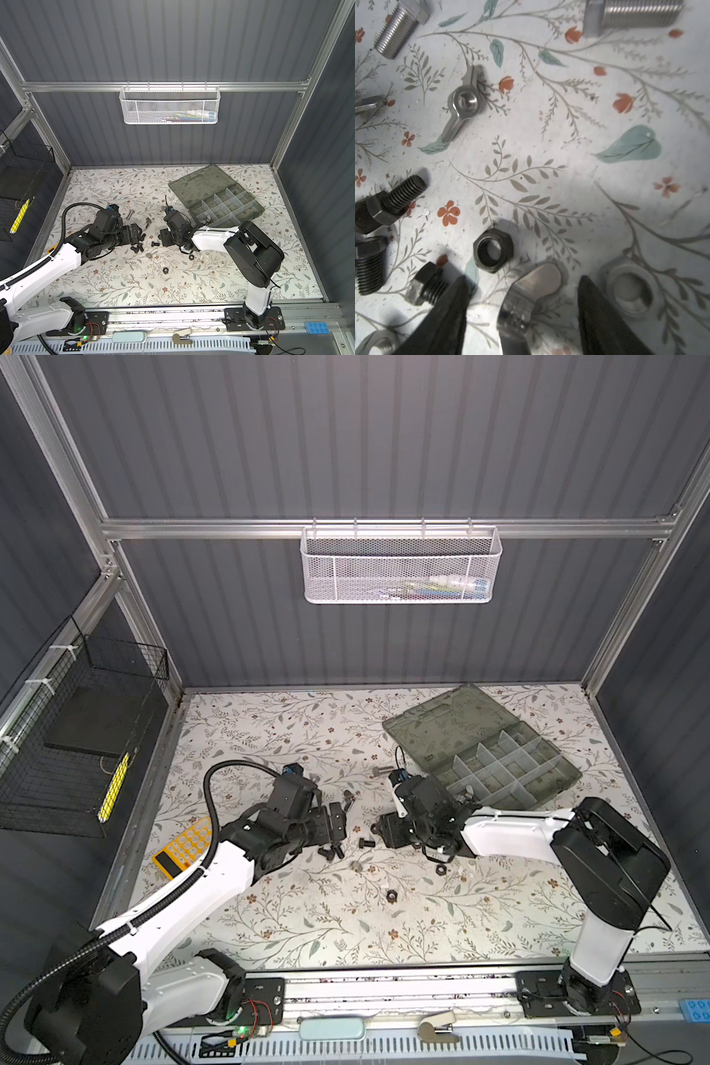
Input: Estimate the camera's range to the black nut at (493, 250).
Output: around 12.4 cm
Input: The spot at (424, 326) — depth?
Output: around 6.3 cm
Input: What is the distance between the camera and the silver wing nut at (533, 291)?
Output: around 11.0 cm
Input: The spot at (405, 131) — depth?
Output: around 15.5 cm
